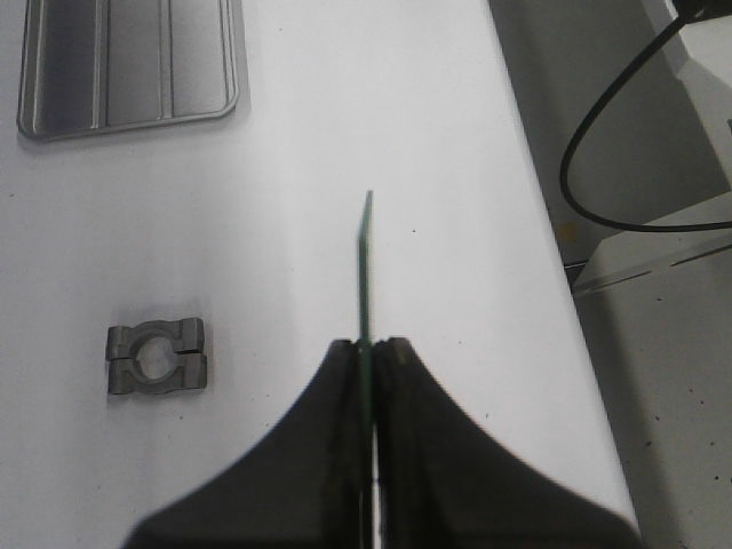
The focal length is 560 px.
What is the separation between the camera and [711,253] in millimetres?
648

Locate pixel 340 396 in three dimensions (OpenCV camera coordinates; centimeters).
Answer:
(-0.4, 2.5, 9.5)

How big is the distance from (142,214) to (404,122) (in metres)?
0.177

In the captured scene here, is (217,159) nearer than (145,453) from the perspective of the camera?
No

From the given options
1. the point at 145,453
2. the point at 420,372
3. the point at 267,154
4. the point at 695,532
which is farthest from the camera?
the point at 695,532

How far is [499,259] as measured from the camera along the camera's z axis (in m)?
0.335

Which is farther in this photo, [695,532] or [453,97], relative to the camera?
[695,532]

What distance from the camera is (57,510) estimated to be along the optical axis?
30.0 centimetres

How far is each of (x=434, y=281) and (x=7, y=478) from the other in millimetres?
259

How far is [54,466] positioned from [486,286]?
26.0 cm

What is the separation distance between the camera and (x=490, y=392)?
0.310 m

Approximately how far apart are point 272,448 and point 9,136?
38.8 centimetres

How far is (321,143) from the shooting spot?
1.203 ft

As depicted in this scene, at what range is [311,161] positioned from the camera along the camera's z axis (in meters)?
0.363

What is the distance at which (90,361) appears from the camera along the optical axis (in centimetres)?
32.5

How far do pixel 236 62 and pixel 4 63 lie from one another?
0.543 feet

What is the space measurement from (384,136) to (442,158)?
0.132 feet

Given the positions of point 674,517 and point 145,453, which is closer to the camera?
point 145,453

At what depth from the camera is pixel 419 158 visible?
36.0 cm

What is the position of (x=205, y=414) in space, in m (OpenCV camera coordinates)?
(-0.090, 0.092, 0.313)

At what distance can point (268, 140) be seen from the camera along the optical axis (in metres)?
0.369

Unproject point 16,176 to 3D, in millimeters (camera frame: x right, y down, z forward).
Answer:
(-227, -47, 367)

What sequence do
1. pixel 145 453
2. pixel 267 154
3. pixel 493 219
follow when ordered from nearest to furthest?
pixel 145 453 < pixel 493 219 < pixel 267 154
